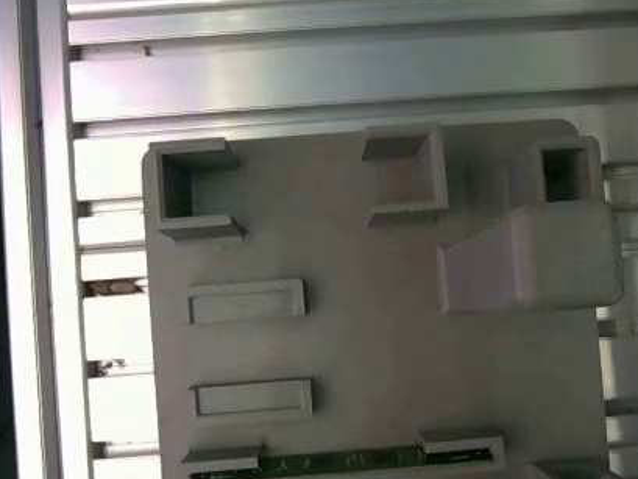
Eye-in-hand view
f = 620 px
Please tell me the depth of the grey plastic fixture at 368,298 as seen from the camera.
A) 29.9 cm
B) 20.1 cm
A
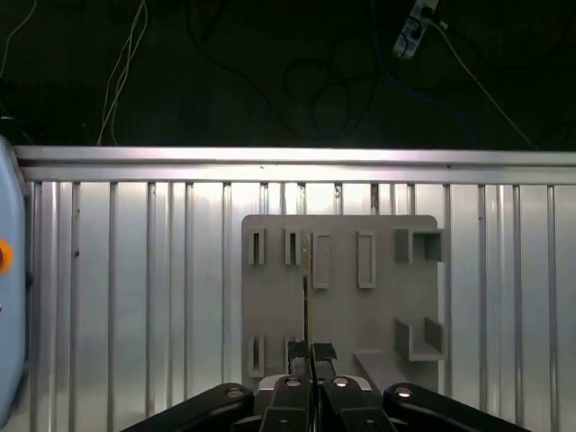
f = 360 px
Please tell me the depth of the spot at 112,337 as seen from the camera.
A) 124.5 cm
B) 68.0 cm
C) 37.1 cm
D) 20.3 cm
C
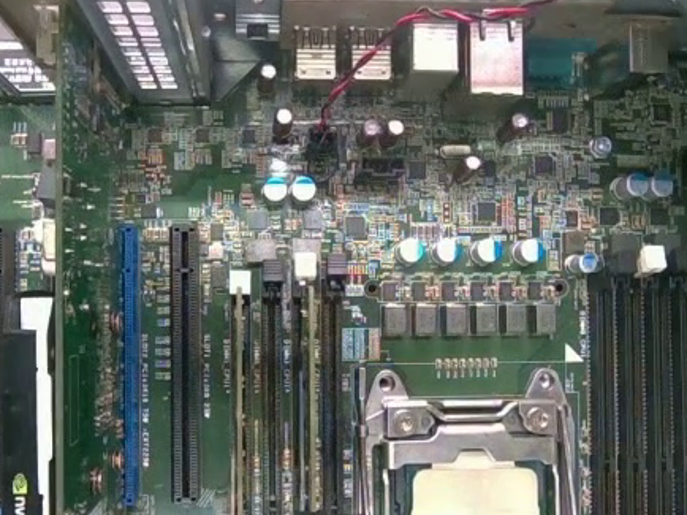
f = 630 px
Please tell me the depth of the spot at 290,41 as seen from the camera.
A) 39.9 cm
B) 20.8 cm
B
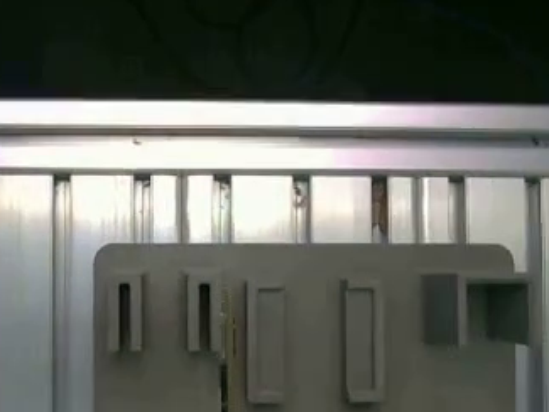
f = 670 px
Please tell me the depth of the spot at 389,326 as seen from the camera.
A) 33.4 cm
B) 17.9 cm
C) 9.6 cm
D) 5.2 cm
A
